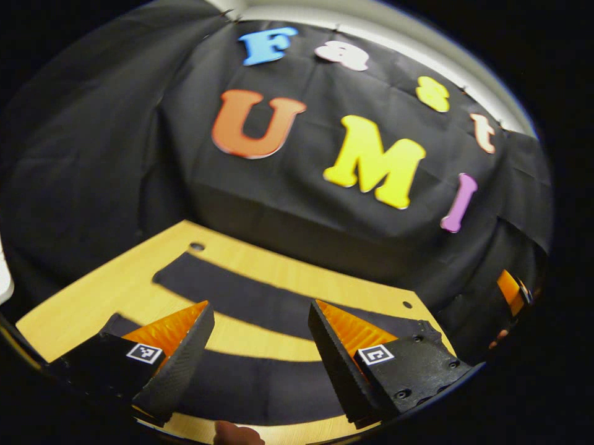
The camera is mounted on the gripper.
nearer item, the wooden table @ (120, 288) vs the spot at (359, 167) - the wooden table @ (120, 288)
Distance (the spot at (305, 298), the wooden table @ (120, 288)) - 45.1 centimetres
the spot at (271, 258) depth from viewpoint - 67.1 centimetres
the spot at (284, 106) z-depth - 52.9 centimetres
